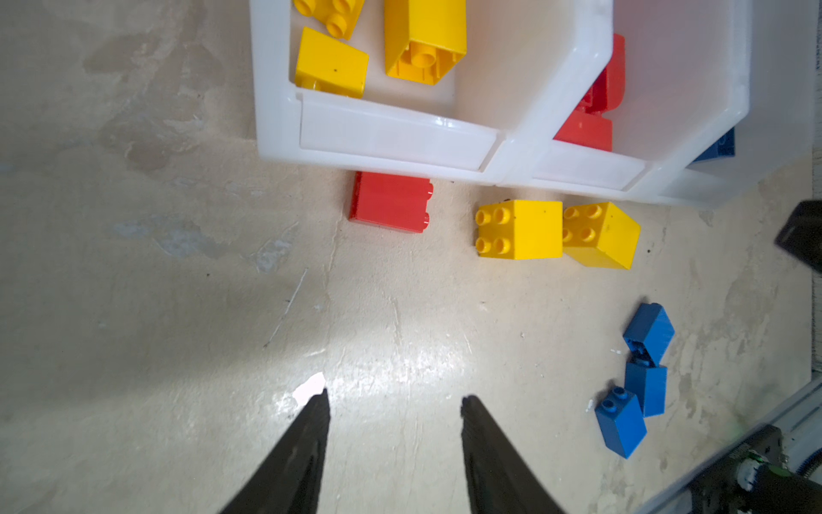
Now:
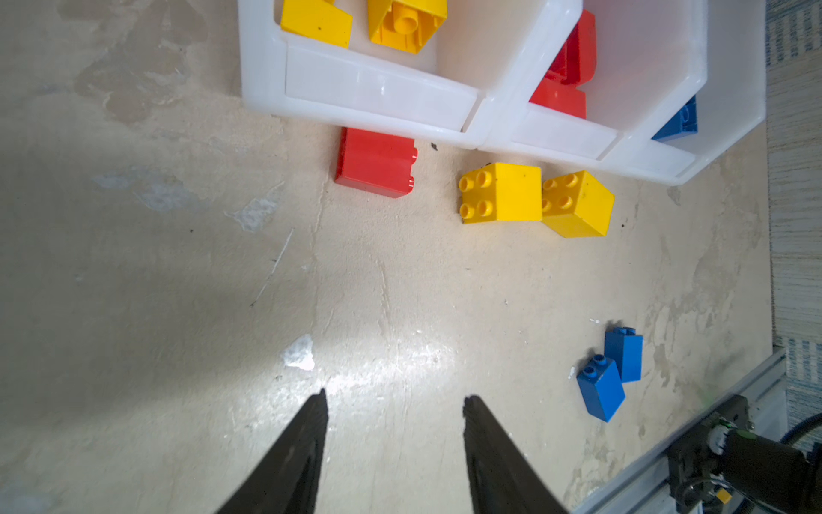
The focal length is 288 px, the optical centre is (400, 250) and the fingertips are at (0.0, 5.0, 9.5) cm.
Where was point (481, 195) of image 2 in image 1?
[498, 231]
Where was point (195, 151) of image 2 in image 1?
[212, 196]
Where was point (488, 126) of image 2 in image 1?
[508, 166]
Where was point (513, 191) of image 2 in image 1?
[533, 228]
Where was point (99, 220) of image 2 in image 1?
[120, 268]
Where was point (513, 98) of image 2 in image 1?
[535, 138]
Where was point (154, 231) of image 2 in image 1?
[172, 276]
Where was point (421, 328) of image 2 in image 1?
[434, 365]
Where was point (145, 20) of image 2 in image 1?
[166, 68]
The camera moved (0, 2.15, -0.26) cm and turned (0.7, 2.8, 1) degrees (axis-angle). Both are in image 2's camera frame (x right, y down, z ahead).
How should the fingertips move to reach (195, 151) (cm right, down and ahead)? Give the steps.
Same point in image 1: (212, 196)
Lens distortion: small
With the camera's turn undone = (212, 196) rotated by (-0.7, -2.8, -1) degrees = (191, 201)
Parallax in y = 201 - 151 = 50 px
Pixels from centre = 201 - 250 = -49 px
Depth = (focal length * move down - pixels from centre * move ahead) / parallax = (288 * 2.15 - (-49) * (-0.26)) / 50 = (619.2 - 12.74) / 50 = 606.46 / 50 = 12.1 cm
Right of the camera ≈ -8.6 cm
Down from the camera ≈ -3.9 cm
Offset = (right, down, depth) - fingertips = (-8.6, -3.9, 12.1) - (0.0, 5.0, 9.5) = (-8.6, -8.9, 2.6) cm
Between the fingers? no
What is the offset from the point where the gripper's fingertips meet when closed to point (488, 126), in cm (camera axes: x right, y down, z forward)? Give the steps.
Same point in image 1: (508, 166)
Lens distortion: small
With the camera's turn undone = (508, 166) rotated by (-0.7, -2.8, -1) degrees = (490, 169)
Parallax in y = 169 - 126 = 43 px
Pixels from centre = 169 - 250 = -81 px
Depth = (focal length * move down - pixels from centre * move ahead) / parallax = (288 * 2.15 - (-81) * (-0.26)) / 43 = (619.2 - 21.06) / 43 = 598.14 / 43 = 13.9 cm
Right of the camera ≈ 4.3 cm
Down from the camera ≈ -5.6 cm
Offset = (right, down, depth) - fingertips = (4.3, -5.6, 13.9) - (0.0, 5.0, 9.5) = (4.3, -10.6, 4.4) cm
Between the fingers? no
